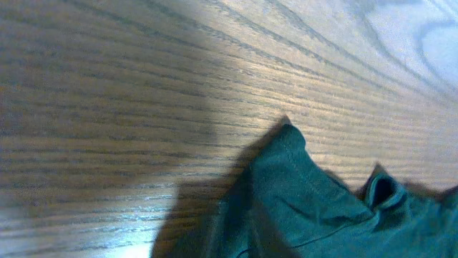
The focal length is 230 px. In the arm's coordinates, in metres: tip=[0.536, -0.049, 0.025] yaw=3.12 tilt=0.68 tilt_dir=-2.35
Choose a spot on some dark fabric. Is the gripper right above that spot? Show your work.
Dark fabric: at (288, 214)
Where the gripper would land: (200, 193)
Gap right in the image: about 0.055 m
Gap up in the image: about -0.018 m
Image right, in the arm's axes = (cos(yaw), sin(yaw)) = (cos(3.12), sin(3.12)) = (-1.000, 0.022)
Image up, in the arm's axes = (-sin(yaw), cos(yaw)) = (-0.022, -1.000)
Move = gap right * image right + gap up * image up = 0.055 * (-1.000, 0.022) + (-0.018) * (-0.022, -1.000) = (-0.055, 0.019) m
Goal = tip + move = (0.536, -0.049) + (-0.055, 0.019) = (0.481, -0.030) m
Distance to move = sqrt((-0.055)^2 + 0.019^2) = 0.058 m
Lined up (within 0.02 m)? 0.058 >= 0.02, so no
